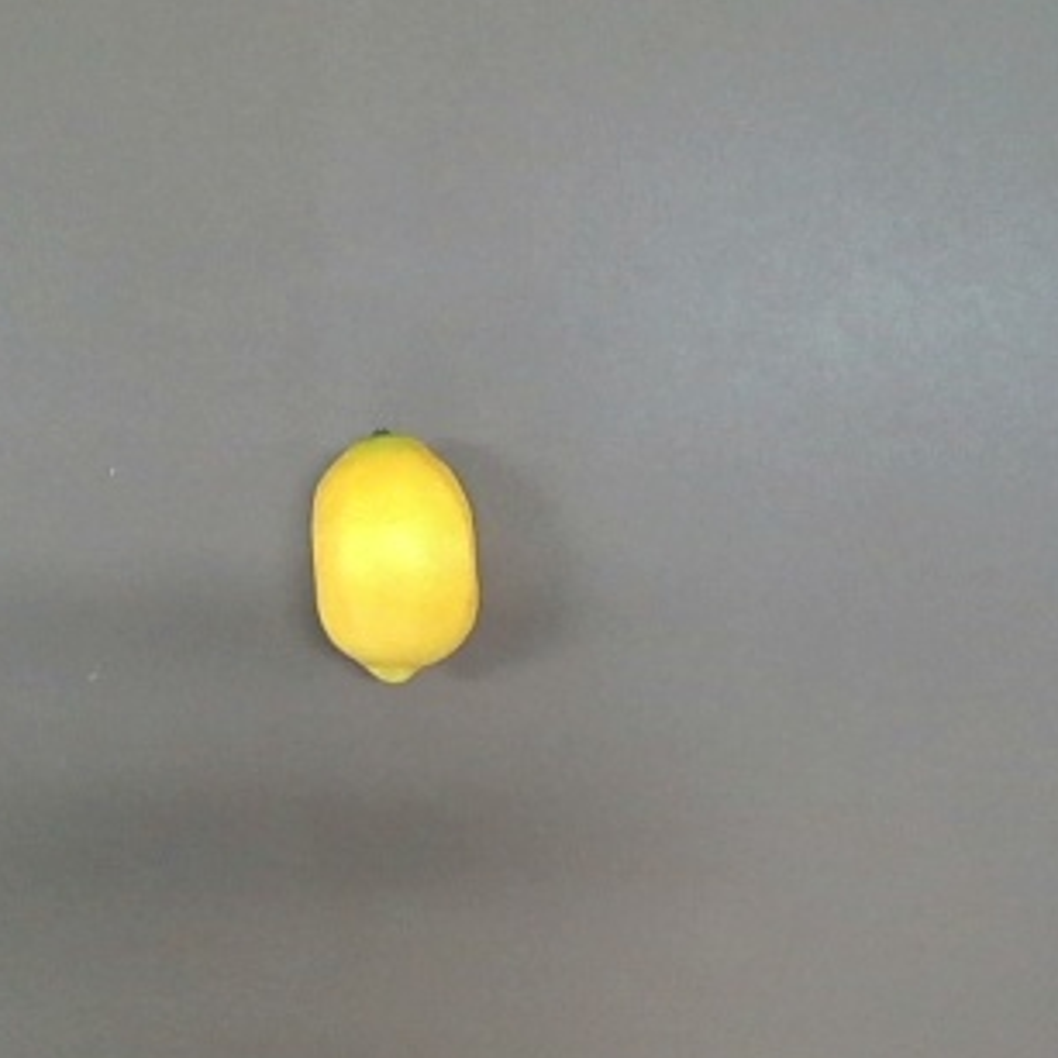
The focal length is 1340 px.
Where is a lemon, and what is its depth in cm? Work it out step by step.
Location: (391, 511)
Edges: (386, 431), (402, 679)
Apparent span = sqrt((402 - 386)^2 + (679 - 431)^2) = 249 px
Physical span ≈ 9.1 cm
Distance from the camera = focal length * physical span / apparent span = 1340 * 9.1 / 249 = 49.0 cm
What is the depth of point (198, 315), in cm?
51.3
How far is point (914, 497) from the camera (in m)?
0.524
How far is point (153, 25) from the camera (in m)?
0.494
